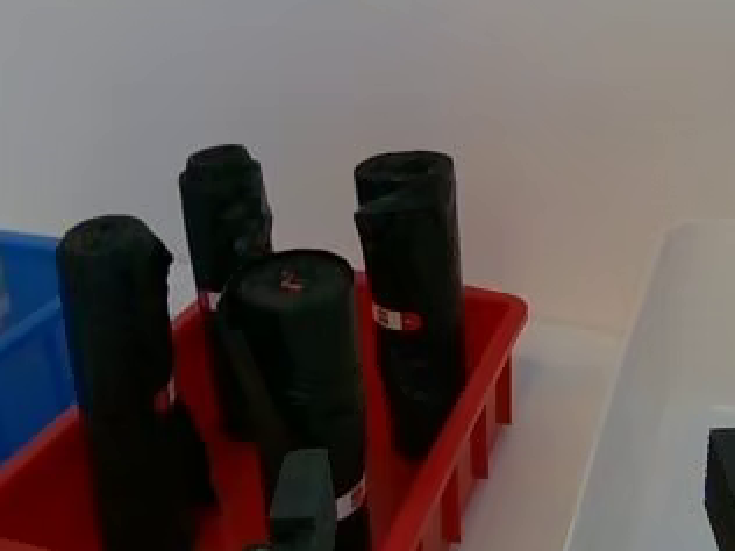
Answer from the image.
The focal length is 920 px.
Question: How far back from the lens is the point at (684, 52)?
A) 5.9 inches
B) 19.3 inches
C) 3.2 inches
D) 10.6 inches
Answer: B

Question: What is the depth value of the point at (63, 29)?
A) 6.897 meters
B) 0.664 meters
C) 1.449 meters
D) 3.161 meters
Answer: B

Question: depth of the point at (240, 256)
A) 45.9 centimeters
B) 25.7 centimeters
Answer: A

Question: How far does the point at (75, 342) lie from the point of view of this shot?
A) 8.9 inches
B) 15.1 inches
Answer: B

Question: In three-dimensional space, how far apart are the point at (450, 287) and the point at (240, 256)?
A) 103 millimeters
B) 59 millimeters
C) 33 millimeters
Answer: A

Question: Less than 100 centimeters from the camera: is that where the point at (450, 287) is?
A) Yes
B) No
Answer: A

